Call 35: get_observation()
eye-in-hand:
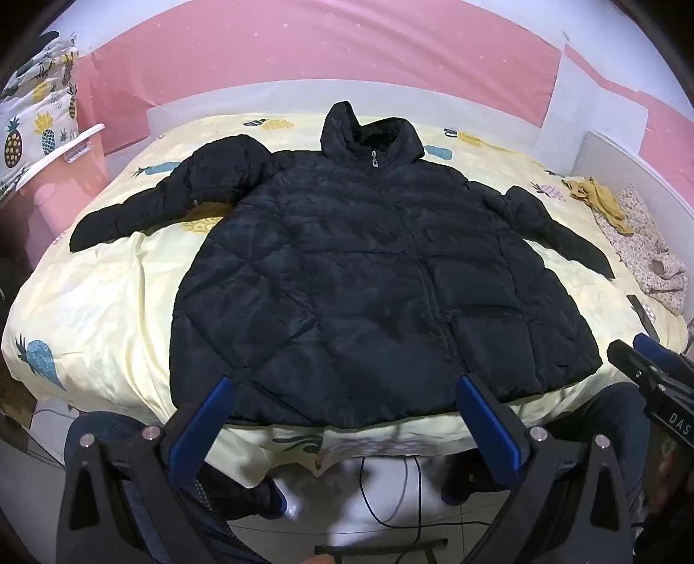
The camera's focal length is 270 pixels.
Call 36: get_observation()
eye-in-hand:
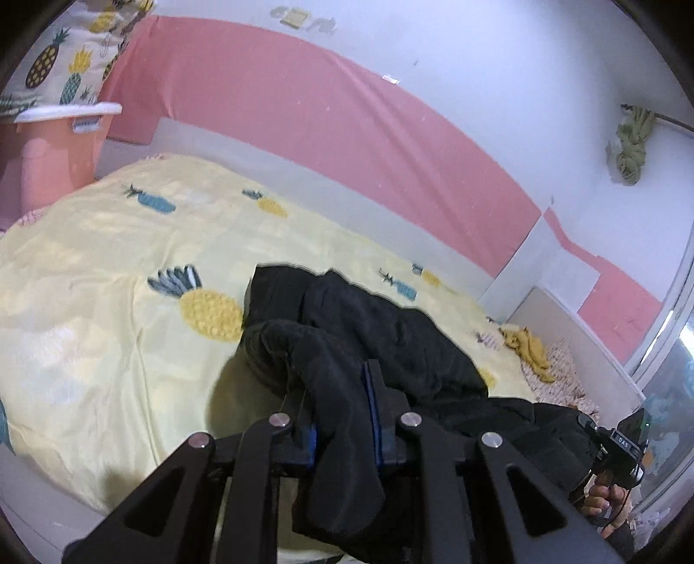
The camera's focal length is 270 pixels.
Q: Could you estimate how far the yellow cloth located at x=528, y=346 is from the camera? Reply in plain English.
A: 1068 millimeters.
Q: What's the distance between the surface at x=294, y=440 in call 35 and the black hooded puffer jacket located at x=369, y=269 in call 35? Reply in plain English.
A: Around 185 millimeters.
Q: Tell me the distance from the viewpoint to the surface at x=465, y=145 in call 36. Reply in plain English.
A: That's 888 millimeters.
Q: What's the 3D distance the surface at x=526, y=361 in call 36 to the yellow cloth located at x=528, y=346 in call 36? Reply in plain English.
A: Somewhere around 70 millimeters.
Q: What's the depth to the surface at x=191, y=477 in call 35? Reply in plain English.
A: Maybe 63 millimeters.
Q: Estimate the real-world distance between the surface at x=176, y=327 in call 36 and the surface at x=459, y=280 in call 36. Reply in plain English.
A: Roughly 1252 millimeters in a straight line.
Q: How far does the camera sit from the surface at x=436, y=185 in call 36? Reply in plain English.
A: About 980 millimeters from the camera.
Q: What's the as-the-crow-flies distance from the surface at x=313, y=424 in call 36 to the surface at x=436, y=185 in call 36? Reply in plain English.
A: Approximately 1099 millimeters.
